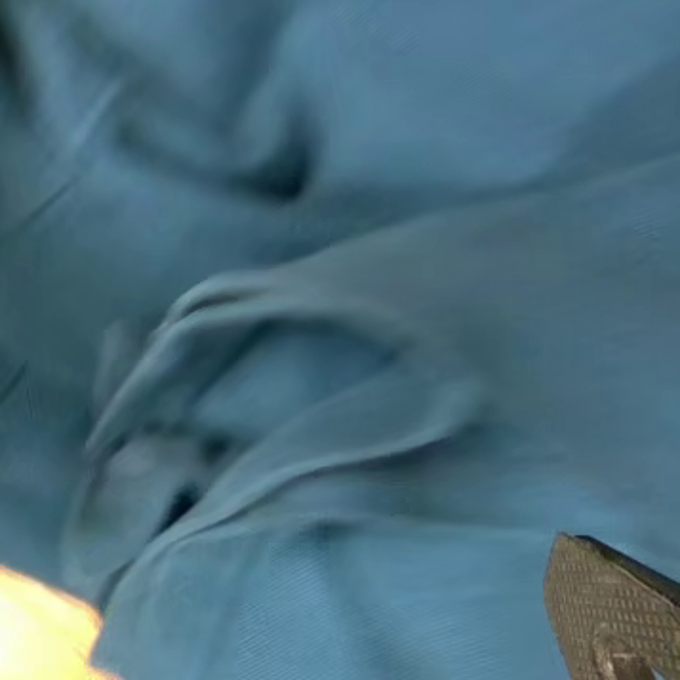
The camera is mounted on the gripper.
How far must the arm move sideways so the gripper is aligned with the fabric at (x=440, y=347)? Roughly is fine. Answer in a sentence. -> Compared with the fingertips, the fabric sits off to the side by 5 centimetres right.
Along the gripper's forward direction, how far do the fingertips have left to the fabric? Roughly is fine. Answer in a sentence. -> Looking down the gripper's axis, the fingertips are behind the fabric by 8 centimetres.
